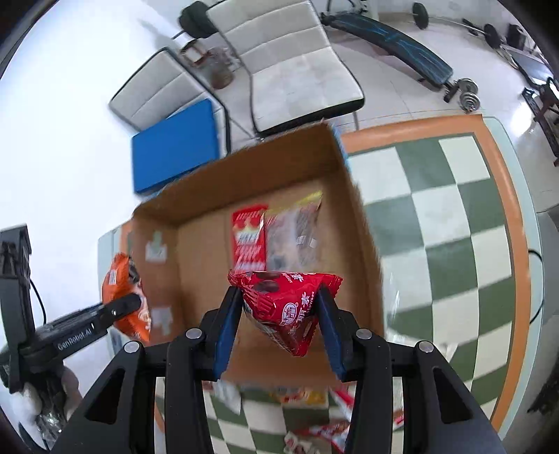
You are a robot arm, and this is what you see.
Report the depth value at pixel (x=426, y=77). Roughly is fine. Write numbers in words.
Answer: thirty inches
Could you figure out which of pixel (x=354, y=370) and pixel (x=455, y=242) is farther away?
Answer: pixel (x=455, y=242)
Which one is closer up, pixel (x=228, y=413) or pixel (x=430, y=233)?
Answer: pixel (x=430, y=233)
